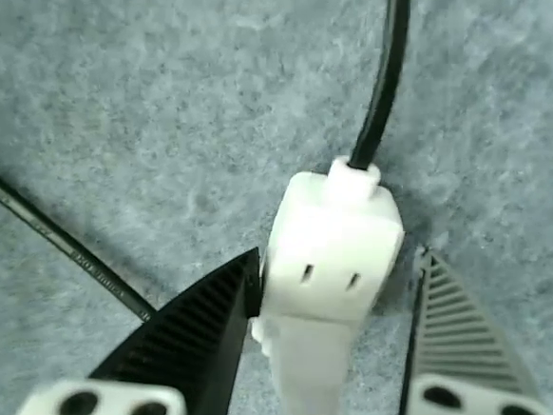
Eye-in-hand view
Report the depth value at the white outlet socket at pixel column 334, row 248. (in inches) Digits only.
4.1
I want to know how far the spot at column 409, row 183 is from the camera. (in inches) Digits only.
4.8
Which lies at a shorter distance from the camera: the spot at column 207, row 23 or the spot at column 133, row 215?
spot at column 207, row 23
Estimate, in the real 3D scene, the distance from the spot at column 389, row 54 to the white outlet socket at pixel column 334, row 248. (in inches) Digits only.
1.8
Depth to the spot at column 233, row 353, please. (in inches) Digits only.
4.2
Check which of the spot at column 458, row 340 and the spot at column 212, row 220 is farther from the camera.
spot at column 212, row 220
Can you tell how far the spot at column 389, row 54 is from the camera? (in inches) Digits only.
3.5
